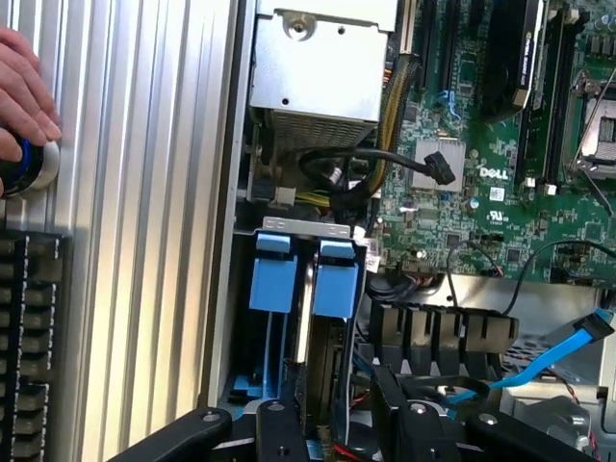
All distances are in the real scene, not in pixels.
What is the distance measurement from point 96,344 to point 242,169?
0.25 metres

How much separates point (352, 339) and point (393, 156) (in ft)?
0.38

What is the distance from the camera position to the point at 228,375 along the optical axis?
24.3 cm

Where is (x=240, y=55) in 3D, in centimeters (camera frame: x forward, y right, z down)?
(17.3, -3.1, -8.3)

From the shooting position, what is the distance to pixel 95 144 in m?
0.34

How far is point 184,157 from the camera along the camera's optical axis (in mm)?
343

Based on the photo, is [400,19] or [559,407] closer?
[559,407]

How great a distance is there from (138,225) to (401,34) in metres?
0.28

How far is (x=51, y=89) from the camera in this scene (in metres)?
0.33

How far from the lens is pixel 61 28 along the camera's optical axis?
332 mm

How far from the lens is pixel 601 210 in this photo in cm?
34.7

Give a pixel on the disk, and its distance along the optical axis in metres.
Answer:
[327, 370], 0.201 metres

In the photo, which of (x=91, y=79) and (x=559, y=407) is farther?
(x=91, y=79)

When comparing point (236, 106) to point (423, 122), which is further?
point (423, 122)

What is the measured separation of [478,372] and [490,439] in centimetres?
19.6

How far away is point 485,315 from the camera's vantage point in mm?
270

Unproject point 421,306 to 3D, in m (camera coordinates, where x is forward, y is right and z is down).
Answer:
(0.280, 0.084, 0.053)

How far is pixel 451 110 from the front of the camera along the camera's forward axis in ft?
1.04
